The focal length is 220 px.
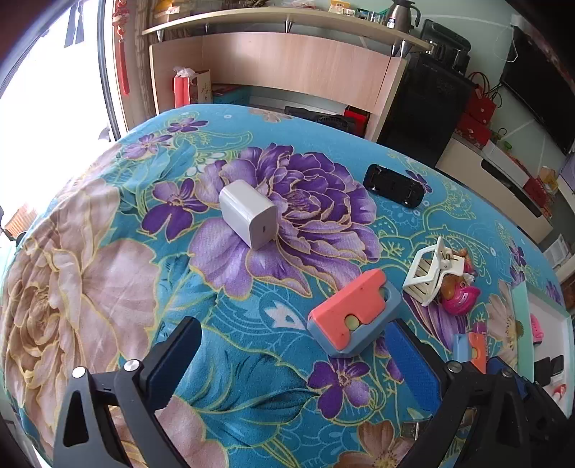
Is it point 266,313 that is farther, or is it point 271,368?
point 266,313

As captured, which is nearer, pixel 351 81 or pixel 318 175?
pixel 318 175

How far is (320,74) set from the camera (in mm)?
958

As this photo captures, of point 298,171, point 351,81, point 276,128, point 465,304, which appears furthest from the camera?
point 351,81

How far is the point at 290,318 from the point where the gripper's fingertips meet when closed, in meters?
0.02

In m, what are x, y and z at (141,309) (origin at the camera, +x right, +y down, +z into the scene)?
(-0.110, 0.041, 0.131)

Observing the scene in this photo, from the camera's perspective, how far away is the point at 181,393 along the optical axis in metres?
0.11

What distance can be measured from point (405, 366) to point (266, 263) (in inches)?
4.88

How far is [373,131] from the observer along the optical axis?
2.670ft

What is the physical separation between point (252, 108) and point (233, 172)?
0.21 meters

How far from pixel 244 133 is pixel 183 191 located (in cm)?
14.6

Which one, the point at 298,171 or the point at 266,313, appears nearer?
the point at 266,313

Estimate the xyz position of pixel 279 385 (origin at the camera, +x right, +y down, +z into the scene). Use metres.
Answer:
(-0.008, 0.082, 0.121)

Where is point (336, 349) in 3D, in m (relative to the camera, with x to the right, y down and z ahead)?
(0.027, 0.058, 0.123)

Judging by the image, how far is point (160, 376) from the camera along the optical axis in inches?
2.51

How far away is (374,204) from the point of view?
0.23 meters

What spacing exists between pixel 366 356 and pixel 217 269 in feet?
0.42

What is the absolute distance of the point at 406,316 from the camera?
163 millimetres

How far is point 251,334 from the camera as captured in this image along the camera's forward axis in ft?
0.45

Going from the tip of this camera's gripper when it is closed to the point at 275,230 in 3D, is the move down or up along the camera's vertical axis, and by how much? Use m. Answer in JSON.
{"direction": "up", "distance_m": 0.054}

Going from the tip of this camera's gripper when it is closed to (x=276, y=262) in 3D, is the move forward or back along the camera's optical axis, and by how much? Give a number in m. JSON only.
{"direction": "forward", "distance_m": 0.044}

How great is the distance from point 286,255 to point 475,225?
293 millimetres

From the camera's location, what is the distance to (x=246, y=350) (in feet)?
0.43

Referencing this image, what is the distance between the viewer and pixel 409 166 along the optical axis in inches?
11.27

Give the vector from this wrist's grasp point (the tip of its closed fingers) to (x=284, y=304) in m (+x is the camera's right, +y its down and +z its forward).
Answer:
(-0.005, 0.001, 0.024)

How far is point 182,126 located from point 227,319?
312mm

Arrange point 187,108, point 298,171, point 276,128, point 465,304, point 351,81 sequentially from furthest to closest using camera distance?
1. point 351,81
2. point 187,108
3. point 276,128
4. point 298,171
5. point 465,304
